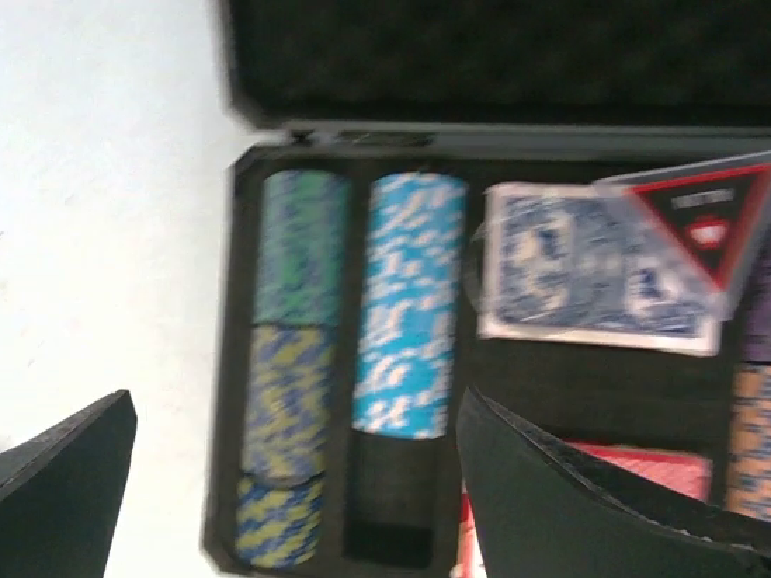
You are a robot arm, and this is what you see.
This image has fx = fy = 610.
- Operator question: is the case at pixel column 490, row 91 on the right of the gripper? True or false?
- true
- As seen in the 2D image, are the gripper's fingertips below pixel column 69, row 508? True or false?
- False.
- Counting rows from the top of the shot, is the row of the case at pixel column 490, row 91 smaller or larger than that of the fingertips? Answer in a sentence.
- The row number is smaller for the case at pixel column 490, row 91.
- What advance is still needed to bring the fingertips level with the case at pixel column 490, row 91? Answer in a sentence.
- Along where the gripper points, the separation between its tips and the case at pixel column 490, row 91 is 6.7 inches.
